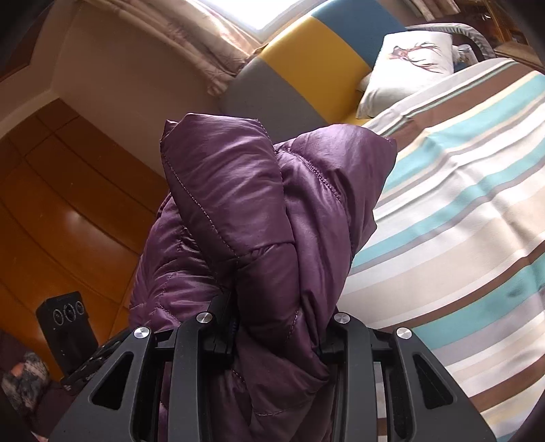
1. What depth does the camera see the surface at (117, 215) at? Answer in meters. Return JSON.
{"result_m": 1.192}
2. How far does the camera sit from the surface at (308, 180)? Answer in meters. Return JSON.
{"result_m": 0.100}
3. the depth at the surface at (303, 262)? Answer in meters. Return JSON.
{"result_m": 0.083}
